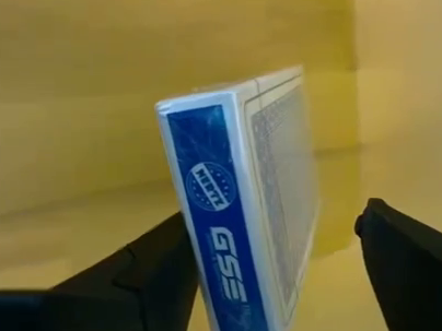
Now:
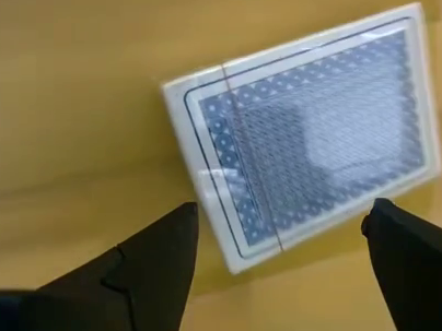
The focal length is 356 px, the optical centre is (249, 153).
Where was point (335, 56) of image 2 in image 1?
[268, 103]
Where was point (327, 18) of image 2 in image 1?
[263, 71]
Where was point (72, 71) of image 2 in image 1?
[49, 118]
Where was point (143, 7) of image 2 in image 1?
[109, 66]
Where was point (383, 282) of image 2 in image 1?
on the gripper
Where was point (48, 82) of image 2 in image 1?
[29, 127]
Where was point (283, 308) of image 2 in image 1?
hidden
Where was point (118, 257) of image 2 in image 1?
on the gripper
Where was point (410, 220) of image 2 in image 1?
on the gripper
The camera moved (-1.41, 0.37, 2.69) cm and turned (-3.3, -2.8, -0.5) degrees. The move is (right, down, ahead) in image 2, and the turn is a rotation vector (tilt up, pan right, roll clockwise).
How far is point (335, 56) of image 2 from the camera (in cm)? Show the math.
In image 1: (268, 103)
Lens distortion: small
With the camera's turn undone = (268, 103) rotated by (3.3, 2.8, 0.5) degrees = (286, 82)
Disparity in x = 286 − 335 = -49 px
Pixels from centre = 286 − 249 = 37 px
Depth = (focal length × move right − pixels from centre × move ahead) ÷ disparity = (356 × (-1.41) − 37 × 2.69) ÷ (-49) = (-501.96 − 99.53) ÷ (-49) = -601.49 ÷ (-49) = 12.3 cm
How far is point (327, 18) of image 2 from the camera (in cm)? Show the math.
In image 1: (263, 71)
Lens distortion: small
With the camera's turn undone = (263, 71) rotated by (3.3, 2.8, 0.5) degrees = (282, 49)
Disparity in x = 282 − 327 = -45 px
Pixels from centre = 282 − 249 = 33 px
Depth = (focal length × move right − pixels from centre × move ahead) ÷ disparity = (356 × (-1.41) − 33 × 2.69) ÷ (-45) = (-501.96 − 88.77) ÷ (-45) = -590.73 ÷ (-45) = 13.1 cm
